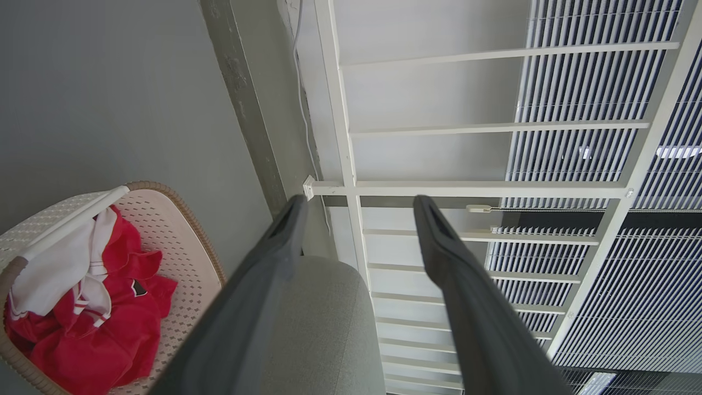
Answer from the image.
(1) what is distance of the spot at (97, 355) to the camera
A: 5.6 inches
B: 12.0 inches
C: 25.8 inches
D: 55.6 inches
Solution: B: 12.0 inches
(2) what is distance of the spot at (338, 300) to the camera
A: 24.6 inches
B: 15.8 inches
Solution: A: 24.6 inches
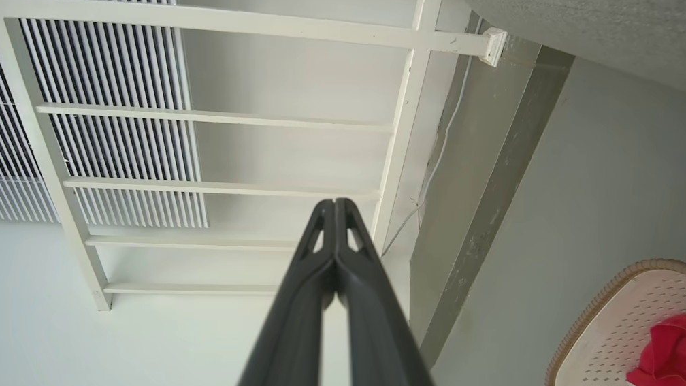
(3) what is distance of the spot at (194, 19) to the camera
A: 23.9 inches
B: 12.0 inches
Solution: A: 23.9 inches
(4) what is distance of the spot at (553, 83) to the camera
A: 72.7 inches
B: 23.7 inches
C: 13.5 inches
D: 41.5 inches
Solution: B: 23.7 inches
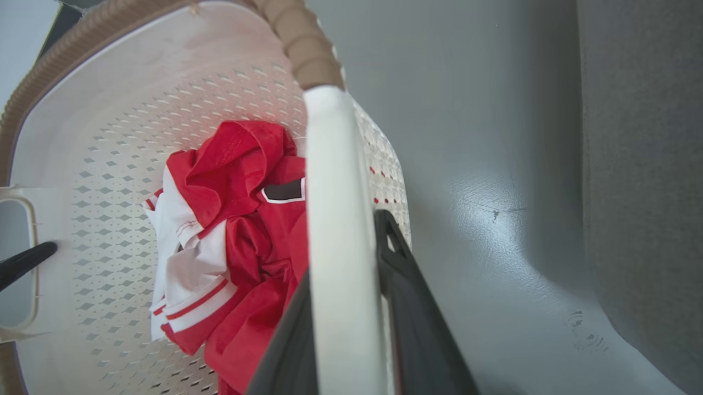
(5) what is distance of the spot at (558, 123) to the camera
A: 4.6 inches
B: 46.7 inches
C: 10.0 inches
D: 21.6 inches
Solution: C: 10.0 inches
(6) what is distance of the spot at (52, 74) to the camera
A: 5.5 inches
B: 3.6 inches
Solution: A: 5.5 inches
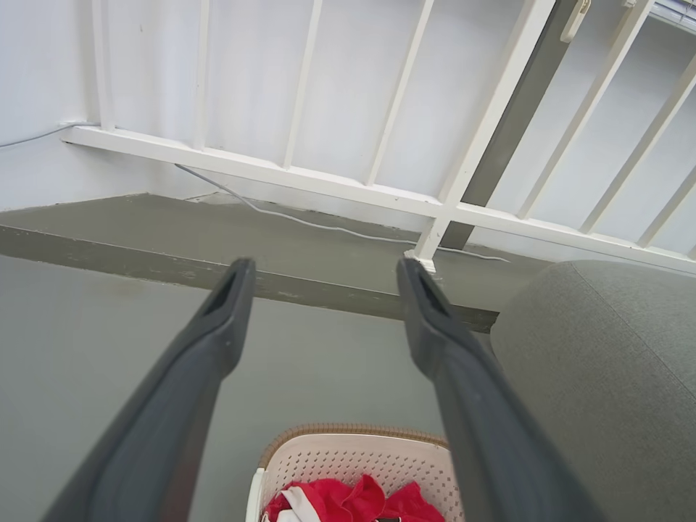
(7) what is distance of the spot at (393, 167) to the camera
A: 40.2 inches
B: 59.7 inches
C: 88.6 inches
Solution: A: 40.2 inches
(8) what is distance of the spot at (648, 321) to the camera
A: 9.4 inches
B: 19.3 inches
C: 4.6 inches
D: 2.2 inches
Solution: B: 19.3 inches
